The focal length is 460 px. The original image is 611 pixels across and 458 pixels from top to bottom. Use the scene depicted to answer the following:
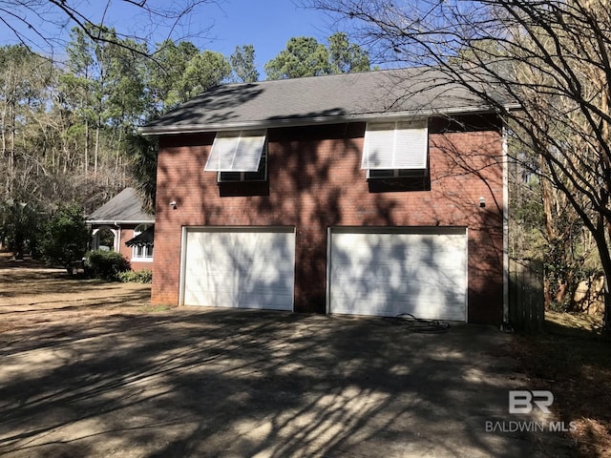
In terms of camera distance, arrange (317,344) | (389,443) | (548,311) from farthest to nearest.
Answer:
(548,311) > (317,344) > (389,443)

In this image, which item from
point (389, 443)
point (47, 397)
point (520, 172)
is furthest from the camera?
point (520, 172)

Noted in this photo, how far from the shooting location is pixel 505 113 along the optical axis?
671 cm

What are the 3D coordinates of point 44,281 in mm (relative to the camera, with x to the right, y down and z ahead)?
(-11809, 2396, 20672)

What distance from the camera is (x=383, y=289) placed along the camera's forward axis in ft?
39.1

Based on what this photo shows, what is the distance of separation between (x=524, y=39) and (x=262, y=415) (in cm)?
881

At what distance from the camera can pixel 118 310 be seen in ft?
42.0

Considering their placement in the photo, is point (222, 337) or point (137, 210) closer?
point (222, 337)

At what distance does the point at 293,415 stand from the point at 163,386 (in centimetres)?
196

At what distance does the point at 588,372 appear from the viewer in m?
6.77

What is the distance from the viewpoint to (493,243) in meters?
11.0

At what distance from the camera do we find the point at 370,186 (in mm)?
12016

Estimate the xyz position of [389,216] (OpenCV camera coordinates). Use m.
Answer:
(2.15, -0.33, 11.79)

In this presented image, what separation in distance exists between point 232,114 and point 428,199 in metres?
6.27

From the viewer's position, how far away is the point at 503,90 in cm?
1009

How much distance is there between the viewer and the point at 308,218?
1251 cm

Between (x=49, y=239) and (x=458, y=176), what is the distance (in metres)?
19.7

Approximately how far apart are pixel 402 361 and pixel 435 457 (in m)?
3.59

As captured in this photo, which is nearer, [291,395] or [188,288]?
[291,395]

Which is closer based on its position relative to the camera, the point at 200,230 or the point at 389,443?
the point at 389,443

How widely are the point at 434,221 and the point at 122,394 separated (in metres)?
8.28

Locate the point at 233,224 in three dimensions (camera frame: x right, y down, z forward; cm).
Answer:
(-207, -12, 1316)

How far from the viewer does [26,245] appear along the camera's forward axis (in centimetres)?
3569
